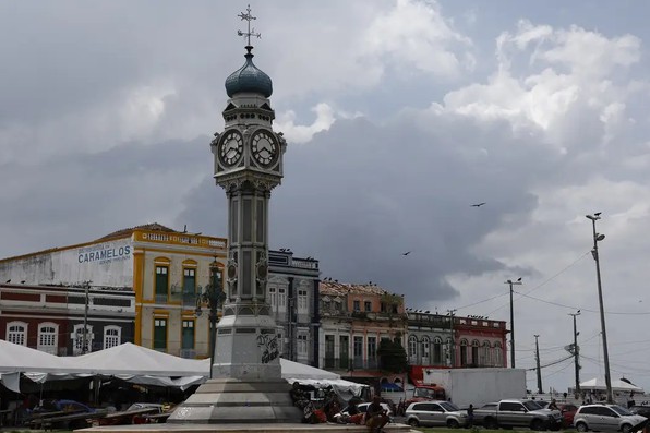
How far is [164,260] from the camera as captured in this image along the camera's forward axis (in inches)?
2175

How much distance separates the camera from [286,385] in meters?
26.3

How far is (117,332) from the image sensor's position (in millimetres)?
52597

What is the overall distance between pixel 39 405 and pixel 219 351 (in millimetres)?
16012

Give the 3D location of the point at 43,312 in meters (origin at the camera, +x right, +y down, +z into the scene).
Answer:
(-14.12, 4.81, 49.75)

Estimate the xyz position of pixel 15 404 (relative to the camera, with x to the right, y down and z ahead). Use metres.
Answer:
(-12.32, 7.48, 39.60)

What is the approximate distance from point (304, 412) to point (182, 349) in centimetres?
3084

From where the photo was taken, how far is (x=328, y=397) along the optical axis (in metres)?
28.0

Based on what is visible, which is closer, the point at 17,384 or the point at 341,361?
the point at 17,384

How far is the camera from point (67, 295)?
5085 centimetres

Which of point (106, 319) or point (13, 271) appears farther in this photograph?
point (13, 271)

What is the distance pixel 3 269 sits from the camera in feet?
213

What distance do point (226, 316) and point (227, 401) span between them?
2569mm

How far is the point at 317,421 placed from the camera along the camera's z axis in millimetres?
24581

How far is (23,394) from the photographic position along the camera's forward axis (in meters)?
40.1

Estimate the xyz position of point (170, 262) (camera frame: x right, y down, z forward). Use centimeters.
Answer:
(-862, 256, 5550)

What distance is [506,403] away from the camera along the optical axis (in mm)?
41067

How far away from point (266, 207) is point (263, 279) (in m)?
1.98

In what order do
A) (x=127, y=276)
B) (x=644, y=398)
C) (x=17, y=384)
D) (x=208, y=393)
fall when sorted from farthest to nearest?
(x=644, y=398), (x=127, y=276), (x=17, y=384), (x=208, y=393)

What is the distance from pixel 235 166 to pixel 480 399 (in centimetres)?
2604

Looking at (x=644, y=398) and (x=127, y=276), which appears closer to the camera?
(x=127, y=276)

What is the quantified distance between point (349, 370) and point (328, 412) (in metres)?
38.7

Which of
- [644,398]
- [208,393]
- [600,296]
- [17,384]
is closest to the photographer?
[208,393]
